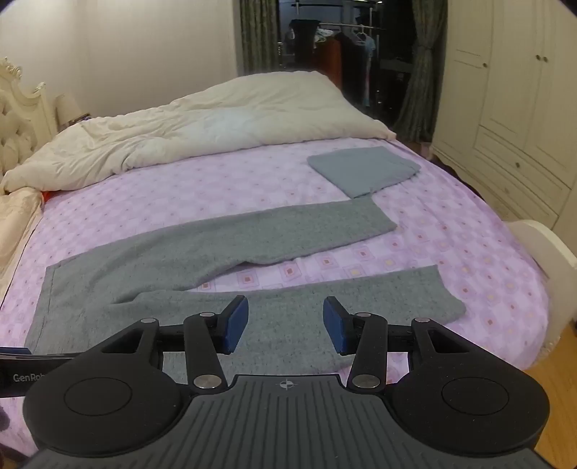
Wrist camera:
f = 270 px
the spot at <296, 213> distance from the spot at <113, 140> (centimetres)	95.1
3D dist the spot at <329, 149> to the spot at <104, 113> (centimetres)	203.0
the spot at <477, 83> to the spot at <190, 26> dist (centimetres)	225.7
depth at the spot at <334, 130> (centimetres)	95.0
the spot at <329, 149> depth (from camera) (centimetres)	89.4
